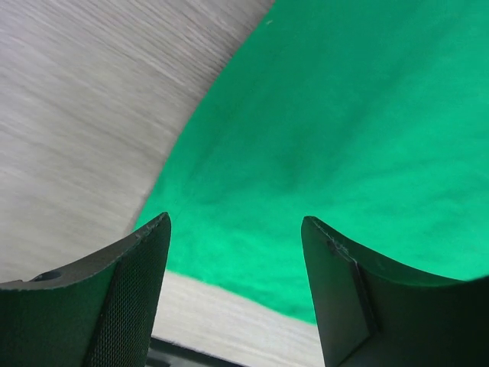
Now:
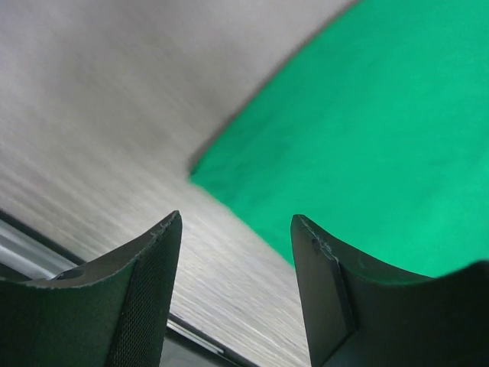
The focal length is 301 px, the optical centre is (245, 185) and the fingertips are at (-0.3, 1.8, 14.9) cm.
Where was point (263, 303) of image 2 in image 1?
[255, 332]
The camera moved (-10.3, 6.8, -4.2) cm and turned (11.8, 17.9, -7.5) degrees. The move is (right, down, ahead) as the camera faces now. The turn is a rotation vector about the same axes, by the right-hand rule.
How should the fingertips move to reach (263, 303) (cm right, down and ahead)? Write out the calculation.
In image 1: (255, 332)
Lens distortion: small
With the camera's turn undone = (255, 332) rotated by (-11.8, -17.9, 7.5) degrees = (125, 423)
Parallax in x = 125 - 263 = -138 px
Pixels from centre = 125 - 245 = -120 px
Depth = (focal length * move right - pixels from centre * move ahead) / parallax = (301 * (-10.3) - (-120) * (-4.2)) / (-138) = (-3100.3 - 504) / (-138) = -3604.3 / (-138) = 26.1 cm
Right of the camera = (x - centre x) * depth / focal length = (263 - 245) * 26.1 / 301 = 1.6 cm
Down from the camera = (y - centre y) * depth / focal length = (303 - 185) * 26.1 / 301 = 10.2 cm
Offset = (right, down, depth) - fingertips = (1.6, 10.2, 26.1) - (-0.3, 1.8, 14.9) = (1.9, 8.4, 11.2) cm
Between the fingers? no
